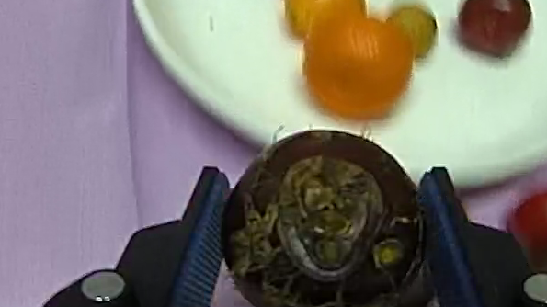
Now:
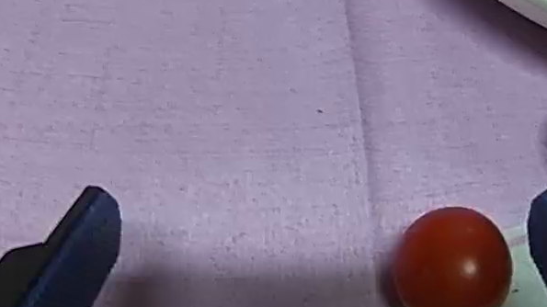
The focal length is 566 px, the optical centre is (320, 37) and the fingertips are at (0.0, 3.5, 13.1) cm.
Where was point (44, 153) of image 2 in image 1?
out of view
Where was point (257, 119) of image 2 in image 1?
[63, 259]
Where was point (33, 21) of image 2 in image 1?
out of view
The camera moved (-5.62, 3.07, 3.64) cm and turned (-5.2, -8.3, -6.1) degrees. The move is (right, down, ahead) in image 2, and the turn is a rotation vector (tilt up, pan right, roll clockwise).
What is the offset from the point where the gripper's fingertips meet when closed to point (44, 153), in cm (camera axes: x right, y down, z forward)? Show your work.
Same point in image 1: out of view, so can't triangulate
Estimated depth ≈ 14.5 cm
Right of the camera ≈ -7.9 cm
Down from the camera ≈ 3.3 cm
Offset = (right, down, depth) - fingertips = (-7.9, 3.3, 14.5) - (0.0, 3.5, 13.1) = (-7.9, -0.2, 1.4) cm
Between the fingers? no
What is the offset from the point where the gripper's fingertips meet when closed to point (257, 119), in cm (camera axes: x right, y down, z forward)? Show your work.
Same point in image 1: (63, 259)
Lens distortion: too large to triangulate
Estimated depth ≈ 16.3 cm
Right of the camera = (x - centre x) * depth / focal length = (257 - 320) * 16.3 / 566 = -1.8 cm
Down from the camera = (y - centre y) * depth / focal length = (119 - 37) * 16.3 / 566 = 2.4 cm
Offset = (right, down, depth) - fingertips = (-1.8, 2.4, 16.3) - (0.0, 3.5, 13.1) = (-1.8, -1.1, 3.2) cm
Between the fingers? no
